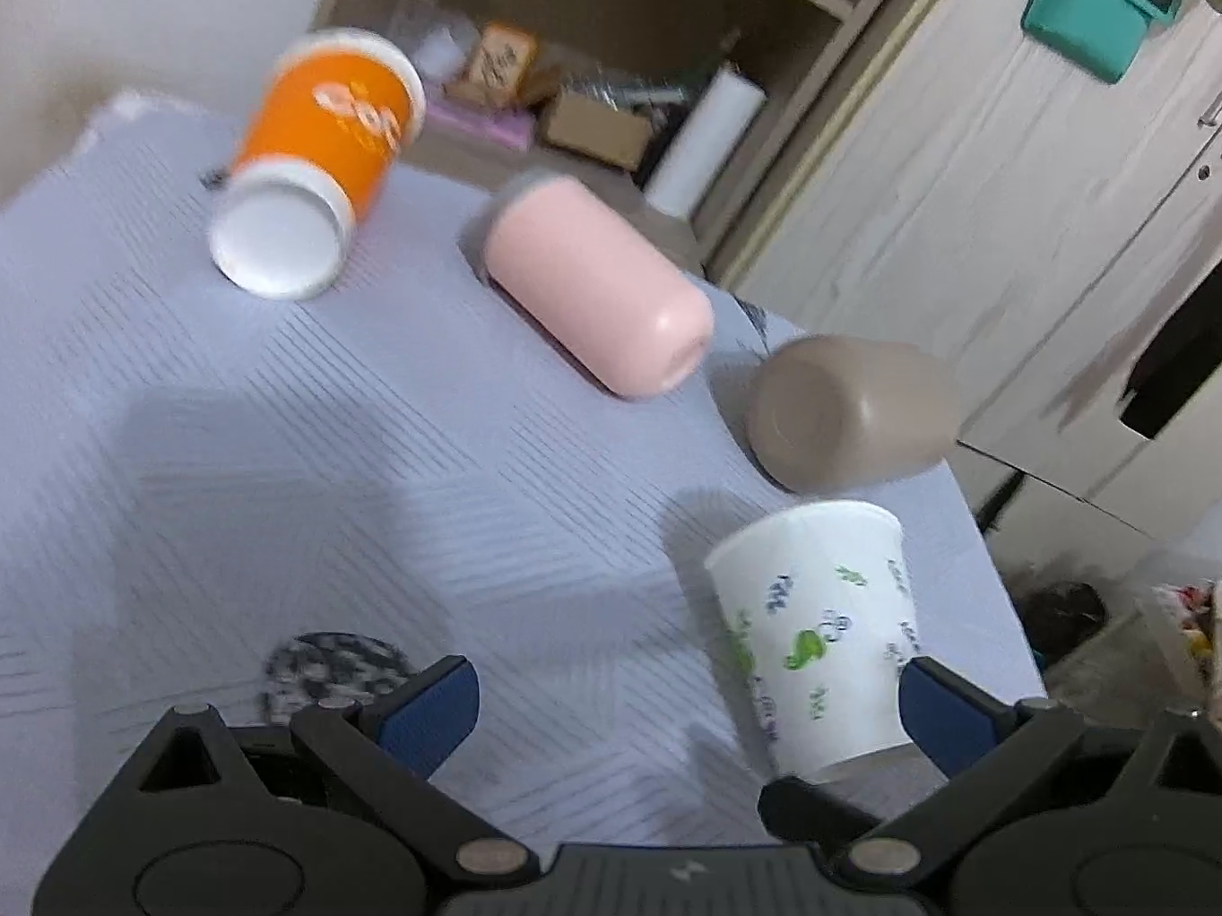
- Suppose the orange cup @ (x=343, y=105) was accidentally set down in the pink tumbler's spot. To return it, should it go right or left in this view?
- Left
- As a diptych made by cutting this image in two, which panel omits the orange cup @ (x=343, y=105), left or right?
- Right
- Measuring horizontal pixel position from the image's left edge, is the pink tumbler farther from that edge than the taupe cup @ (x=842, y=412)?
- No
- If pixel rows were numbered from the bottom of the photo upward, which of the orange cup @ (x=343, y=105) or the pink tumbler would sit on a lower-numbered row?
- The pink tumbler
